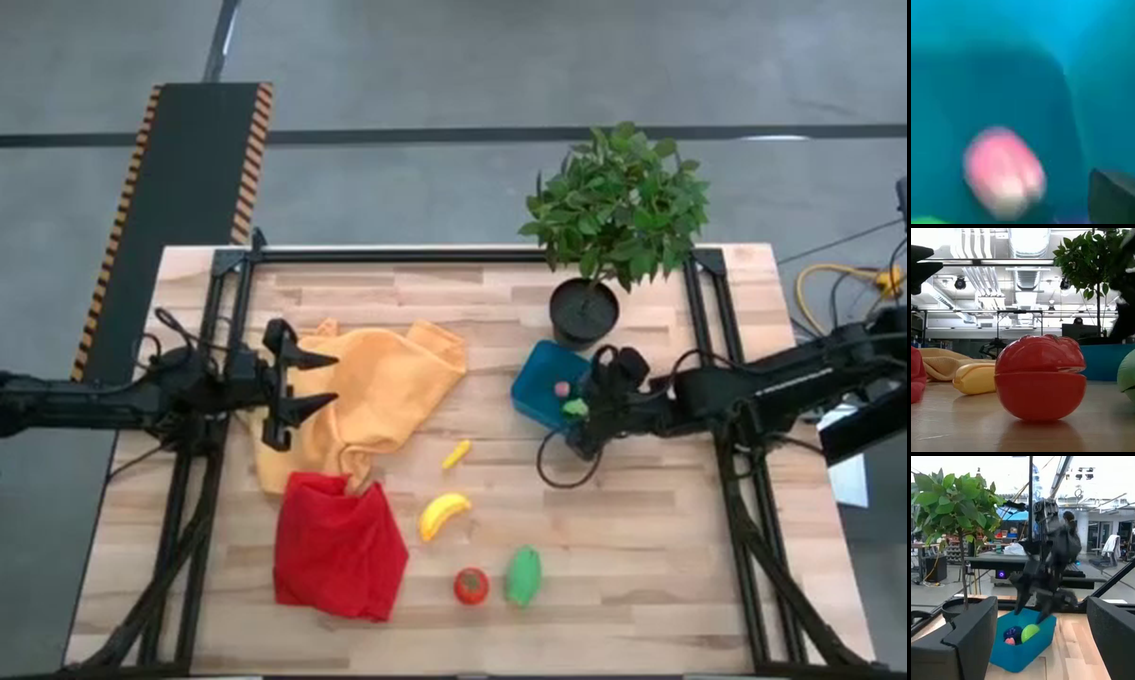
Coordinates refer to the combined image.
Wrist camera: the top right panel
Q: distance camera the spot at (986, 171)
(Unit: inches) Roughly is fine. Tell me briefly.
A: It's about 7 inches away.
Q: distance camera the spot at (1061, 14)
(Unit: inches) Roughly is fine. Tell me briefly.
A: Roughly 8 inches from the viewpoint.
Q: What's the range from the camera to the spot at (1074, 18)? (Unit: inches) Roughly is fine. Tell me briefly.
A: 8 inches.
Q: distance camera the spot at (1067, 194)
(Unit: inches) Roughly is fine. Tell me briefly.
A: The depth is 8 inches.
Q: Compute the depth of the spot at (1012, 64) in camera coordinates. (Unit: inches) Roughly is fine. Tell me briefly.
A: The depth is 9 inches.
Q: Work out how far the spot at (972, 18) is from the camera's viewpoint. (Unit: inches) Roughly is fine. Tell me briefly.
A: Somewhere near 8 inches.
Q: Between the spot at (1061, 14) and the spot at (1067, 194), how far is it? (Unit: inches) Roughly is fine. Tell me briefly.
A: Best guess: 3 inches.
